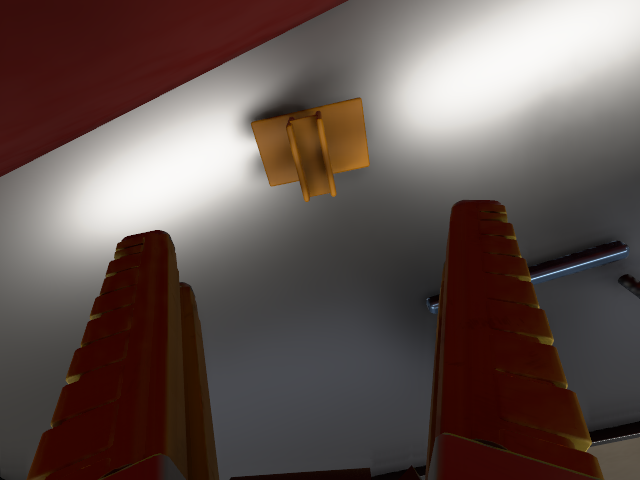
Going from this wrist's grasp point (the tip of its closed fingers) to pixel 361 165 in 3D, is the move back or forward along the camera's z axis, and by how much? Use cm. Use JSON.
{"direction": "forward", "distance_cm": 8.7}

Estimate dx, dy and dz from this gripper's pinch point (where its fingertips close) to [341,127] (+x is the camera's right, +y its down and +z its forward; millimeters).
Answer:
(19, -87, 73)

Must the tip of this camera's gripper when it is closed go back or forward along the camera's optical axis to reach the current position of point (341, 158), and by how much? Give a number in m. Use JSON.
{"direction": "forward", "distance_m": 0.084}

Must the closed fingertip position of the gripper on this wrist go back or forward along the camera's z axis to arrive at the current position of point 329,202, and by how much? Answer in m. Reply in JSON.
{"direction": "forward", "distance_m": 0.107}

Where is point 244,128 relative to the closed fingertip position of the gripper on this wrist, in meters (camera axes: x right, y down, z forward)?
(-0.051, -0.088, 0.075)

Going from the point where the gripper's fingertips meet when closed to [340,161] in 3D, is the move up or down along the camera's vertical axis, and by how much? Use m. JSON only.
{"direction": "up", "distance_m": 0.066}

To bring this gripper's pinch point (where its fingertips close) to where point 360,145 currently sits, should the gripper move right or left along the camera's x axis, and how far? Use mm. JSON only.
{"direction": "right", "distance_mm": 33}

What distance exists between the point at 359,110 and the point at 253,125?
75mm

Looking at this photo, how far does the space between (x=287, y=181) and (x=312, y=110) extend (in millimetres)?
55

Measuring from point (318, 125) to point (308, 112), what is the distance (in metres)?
0.04

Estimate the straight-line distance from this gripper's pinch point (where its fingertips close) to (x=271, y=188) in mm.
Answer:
116

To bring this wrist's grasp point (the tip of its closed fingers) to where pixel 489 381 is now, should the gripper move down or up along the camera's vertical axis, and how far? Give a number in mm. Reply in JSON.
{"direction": "down", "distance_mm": 22}

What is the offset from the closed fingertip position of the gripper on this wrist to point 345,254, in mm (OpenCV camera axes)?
(27, 6, 135)

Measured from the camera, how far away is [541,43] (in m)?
0.20

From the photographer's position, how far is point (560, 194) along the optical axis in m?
0.26

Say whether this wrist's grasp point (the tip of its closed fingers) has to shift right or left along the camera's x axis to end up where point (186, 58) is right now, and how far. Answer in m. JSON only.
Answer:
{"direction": "left", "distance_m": 0.047}

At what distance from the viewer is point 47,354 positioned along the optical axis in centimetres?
34.3

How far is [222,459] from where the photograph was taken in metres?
0.48

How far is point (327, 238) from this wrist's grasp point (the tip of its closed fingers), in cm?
12.6

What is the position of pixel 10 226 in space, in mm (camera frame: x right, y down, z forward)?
(-262, -11, 259)
